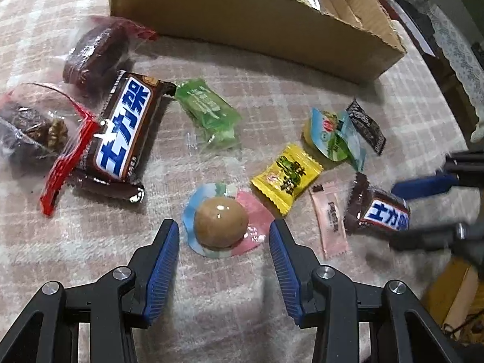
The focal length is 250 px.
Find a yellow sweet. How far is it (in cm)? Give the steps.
Position in the image: (287, 174)
Edges: (271, 164), (302, 192)
Apparent span = √((302 - 271)² + (192 - 164)²) = 42 px
Actual span ≈ 2.6 cm
Distance from the camera = focal length × actual span / apparent span = 250 × 2.6 / 42 = 15.5 cm
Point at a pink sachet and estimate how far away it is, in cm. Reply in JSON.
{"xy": [329, 220], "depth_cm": 15.1}
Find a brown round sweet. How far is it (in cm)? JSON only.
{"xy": [220, 222], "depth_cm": 12.0}
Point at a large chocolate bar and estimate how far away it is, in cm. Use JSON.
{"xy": [125, 131], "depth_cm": 11.6}
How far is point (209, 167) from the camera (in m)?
0.143
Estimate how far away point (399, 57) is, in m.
0.171
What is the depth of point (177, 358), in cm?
9.8
